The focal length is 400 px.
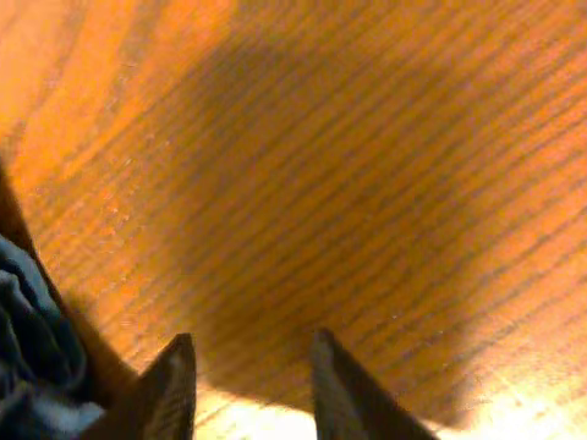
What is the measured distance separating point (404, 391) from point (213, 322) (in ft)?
0.162

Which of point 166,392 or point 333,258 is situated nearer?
point 166,392

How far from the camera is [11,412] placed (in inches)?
4.17

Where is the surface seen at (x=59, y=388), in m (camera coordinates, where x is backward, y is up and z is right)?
(-0.110, -0.050, -0.069)

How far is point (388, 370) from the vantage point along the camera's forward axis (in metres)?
0.096

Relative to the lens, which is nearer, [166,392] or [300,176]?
[166,392]

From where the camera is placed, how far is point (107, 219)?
0.107m

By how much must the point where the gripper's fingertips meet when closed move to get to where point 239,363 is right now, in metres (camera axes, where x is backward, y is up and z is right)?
(-0.009, -0.003, -0.004)

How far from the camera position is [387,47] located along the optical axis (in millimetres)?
92

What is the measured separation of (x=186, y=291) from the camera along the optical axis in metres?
0.104

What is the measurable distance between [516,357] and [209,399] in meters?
0.074

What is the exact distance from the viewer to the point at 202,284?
103 mm

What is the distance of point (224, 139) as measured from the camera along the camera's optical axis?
3.93 inches

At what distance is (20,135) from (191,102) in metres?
0.057

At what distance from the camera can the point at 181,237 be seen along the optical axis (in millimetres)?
104

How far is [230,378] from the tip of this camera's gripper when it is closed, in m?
0.014

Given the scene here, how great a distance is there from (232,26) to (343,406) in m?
0.088

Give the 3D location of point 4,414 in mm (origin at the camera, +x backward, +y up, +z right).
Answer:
(-105, -56, -83)

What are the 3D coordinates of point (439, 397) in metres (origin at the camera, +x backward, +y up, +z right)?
(-0.094, -0.041, 0.033)

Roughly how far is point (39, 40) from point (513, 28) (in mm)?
122

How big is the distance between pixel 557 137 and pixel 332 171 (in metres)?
0.046

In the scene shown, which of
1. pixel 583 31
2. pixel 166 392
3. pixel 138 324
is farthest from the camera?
pixel 138 324

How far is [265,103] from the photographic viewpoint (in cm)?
9.7

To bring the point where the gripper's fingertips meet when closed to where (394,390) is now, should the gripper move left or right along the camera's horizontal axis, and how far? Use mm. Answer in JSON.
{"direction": "right", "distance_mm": 34}

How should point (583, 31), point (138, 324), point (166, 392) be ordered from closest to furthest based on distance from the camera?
point (166, 392) < point (583, 31) < point (138, 324)

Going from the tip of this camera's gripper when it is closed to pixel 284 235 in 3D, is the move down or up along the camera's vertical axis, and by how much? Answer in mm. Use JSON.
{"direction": "up", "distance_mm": 31}

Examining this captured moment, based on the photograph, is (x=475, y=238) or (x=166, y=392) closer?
(x=166, y=392)
